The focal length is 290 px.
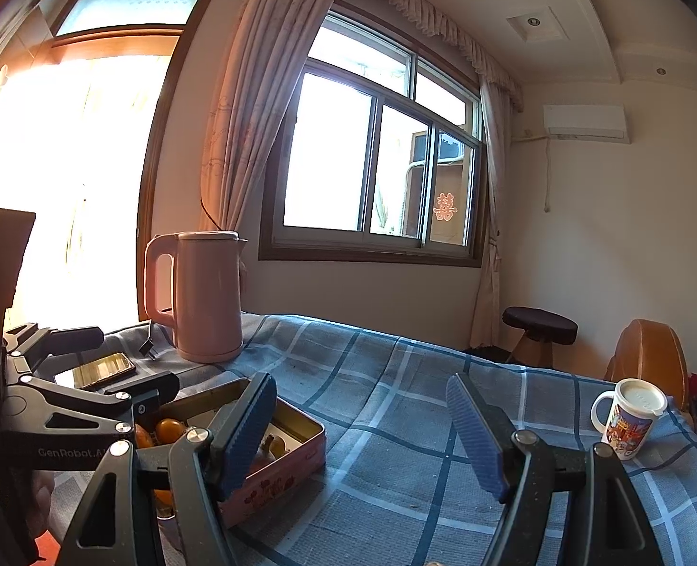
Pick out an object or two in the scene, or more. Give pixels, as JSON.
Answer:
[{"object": "lidded mug", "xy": [631, 419]}]

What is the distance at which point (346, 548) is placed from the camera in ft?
0.539

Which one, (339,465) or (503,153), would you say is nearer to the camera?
(339,465)

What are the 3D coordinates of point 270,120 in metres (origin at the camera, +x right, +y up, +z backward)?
(-0.317, 0.656, -1.020)

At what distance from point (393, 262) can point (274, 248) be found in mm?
738

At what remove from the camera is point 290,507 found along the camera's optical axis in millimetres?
204

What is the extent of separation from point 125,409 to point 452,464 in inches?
12.73

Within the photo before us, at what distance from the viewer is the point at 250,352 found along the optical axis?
528mm

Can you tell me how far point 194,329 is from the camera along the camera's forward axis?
46.0cm

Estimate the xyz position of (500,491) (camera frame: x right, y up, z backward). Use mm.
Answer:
(42, -57, -58)

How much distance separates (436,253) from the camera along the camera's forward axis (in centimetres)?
197.8

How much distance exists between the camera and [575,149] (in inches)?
67.50

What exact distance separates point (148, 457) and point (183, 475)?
0.075 feet

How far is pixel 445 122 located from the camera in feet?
5.953

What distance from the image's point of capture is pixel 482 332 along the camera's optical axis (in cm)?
227.5

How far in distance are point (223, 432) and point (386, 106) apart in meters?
1.895

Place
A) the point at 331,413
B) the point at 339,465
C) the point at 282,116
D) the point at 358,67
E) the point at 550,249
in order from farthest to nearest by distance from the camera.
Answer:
the point at 550,249, the point at 358,67, the point at 282,116, the point at 331,413, the point at 339,465

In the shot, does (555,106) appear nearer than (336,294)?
No
